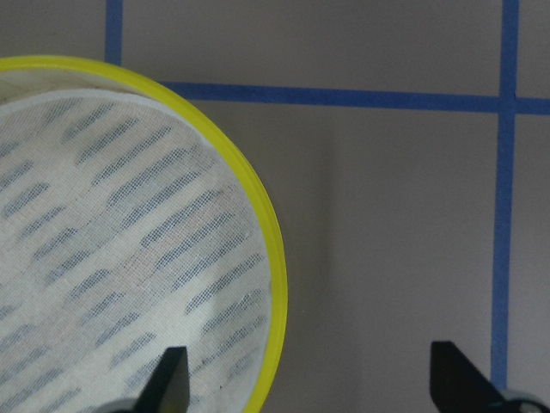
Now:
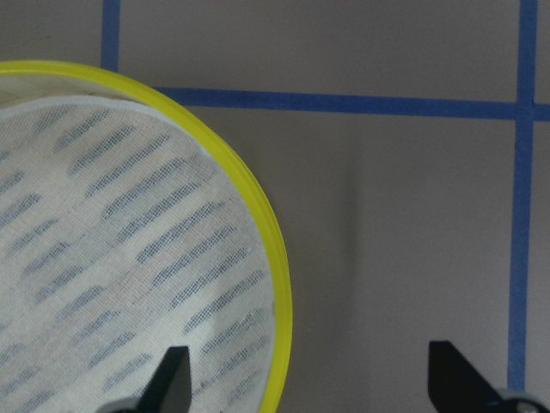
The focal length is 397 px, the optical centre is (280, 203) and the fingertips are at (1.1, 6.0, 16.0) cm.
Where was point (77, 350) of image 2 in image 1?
[85, 330]
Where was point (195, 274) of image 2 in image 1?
[196, 258]
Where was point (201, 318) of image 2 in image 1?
[202, 299]
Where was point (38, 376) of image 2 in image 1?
[47, 354]
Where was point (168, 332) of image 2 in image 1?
[170, 312]
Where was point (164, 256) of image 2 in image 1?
[167, 241]
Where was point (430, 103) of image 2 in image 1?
[417, 97]
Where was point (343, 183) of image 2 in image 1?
[336, 173]
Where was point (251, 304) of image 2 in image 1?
[249, 285]
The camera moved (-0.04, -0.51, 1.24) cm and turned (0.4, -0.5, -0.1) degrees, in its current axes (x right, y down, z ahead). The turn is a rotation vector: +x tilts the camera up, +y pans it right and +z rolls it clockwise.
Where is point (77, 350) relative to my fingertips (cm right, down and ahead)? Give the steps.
Same point in image 1: (85, 330)
Lens distortion: small
Without the rotation = (85, 330) rotated by (-0.4, 0.5, 0.1) degrees = (89, 332)
Parallax in y = 332 − 350 = -18 px
Pixels from centre = 332 − 203 = 129 px
Depth = (focal length × move down − pixels from centre × move ahead) / parallax = (397 × (-0.51) − 129 × 1.24) / (-18) = (-202.47 − 159.96) / (-18) = -362.43 / (-18) = 20.1 cm
Right of the camera = (x − centre x) × depth / focal length = (77 − 280) × 20.1 / 397 = -10.3 cm
Down from the camera = (y − centre y) × depth / focal length = (350 − 203) × 20.1 / 397 = 7.4 cm
From the fingertips = (right, down, depth) − fingertips = (-10.3, 7.4, 20.1) − (1.1, 6.0, 16.0) = (-11.4, 1.4, 4.1) cm
Would the fingertips close on that exact spot? no
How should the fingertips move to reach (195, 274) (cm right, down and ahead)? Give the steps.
Same point in image 1: (196, 258)
Lens distortion: small
Without the rotation = (196, 258) rotated by (-0.4, 0.5, 0.1) degrees = (199, 261)
Parallax in y = 261 − 274 = -13 px
Pixels from centre = 261 − 203 = 58 px
Depth = (focal length × move down − pixels from centre × move ahead) / parallax = (397 × (-0.51) − 58 × 1.24) / (-13) = (-202.47 − 71.92) / (-13) = -274.39 / (-13) = 21.1 cm
Right of the camera = (x − centre x) × depth / focal length = (195 − 280) × 21.1 / 397 = -4.5 cm
Down from the camera = (y − centre y) × depth / focal length = (274 − 203) × 21.1 / 397 = 3.8 cm
From the fingertips = (right, down, depth) − fingertips = (-4.5, 3.8, 21.1) − (1.1, 6.0, 16.0) = (-5.6, -2.2, 5.1) cm
Would the fingertips close on that exact spot? no
